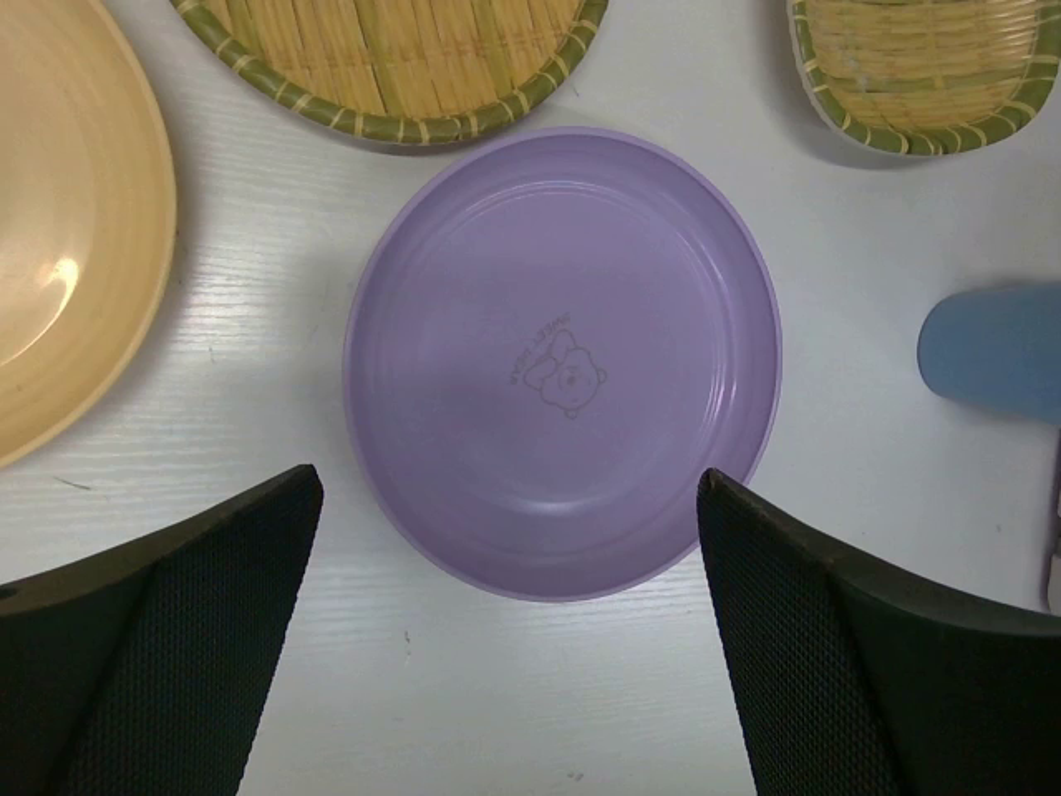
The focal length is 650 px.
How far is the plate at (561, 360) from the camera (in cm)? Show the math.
True size ≈ 19.6 cm
Edge pixels: (418, 548), (703, 177)
Size in pixels = √((703 − 418)² + (548 − 177)²) = 468 px
Depth = focal length × true size ÷ size in pixels = 650 × 19.6 ÷ 468 = 27.2 cm
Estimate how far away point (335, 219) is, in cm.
25.6
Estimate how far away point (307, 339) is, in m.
0.259
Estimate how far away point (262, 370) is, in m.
0.255
